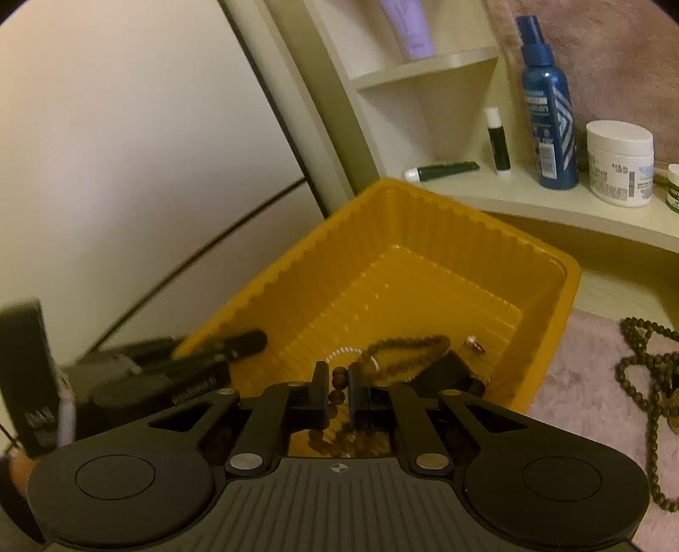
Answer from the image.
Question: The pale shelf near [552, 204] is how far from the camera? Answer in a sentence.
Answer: From the lens, the pale shelf near [552, 204] is about 0.212 metres away.

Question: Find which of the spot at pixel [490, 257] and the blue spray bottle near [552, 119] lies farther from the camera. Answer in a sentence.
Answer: Of the spot at pixel [490, 257] and the blue spray bottle near [552, 119], the one with the larger depth is the spot at pixel [490, 257].

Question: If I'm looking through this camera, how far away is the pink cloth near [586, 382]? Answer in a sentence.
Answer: The camera depth at the pink cloth near [586, 382] is 0.186 metres.

